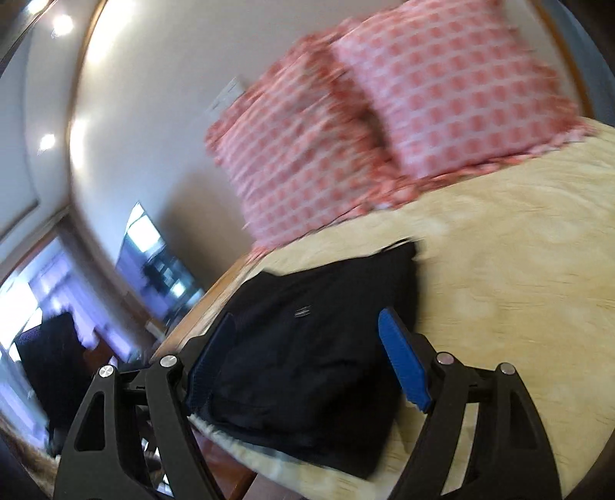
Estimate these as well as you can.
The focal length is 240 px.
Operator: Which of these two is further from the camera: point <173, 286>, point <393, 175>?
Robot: point <173, 286>
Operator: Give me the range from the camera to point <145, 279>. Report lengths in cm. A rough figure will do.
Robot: 136 cm
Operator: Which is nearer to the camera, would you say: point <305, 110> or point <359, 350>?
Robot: point <359, 350>
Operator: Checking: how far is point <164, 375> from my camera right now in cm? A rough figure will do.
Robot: 6 cm
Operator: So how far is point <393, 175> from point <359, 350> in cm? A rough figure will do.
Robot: 39 cm
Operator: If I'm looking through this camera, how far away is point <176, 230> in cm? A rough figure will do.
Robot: 113 cm
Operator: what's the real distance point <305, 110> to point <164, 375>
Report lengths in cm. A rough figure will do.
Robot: 55 cm
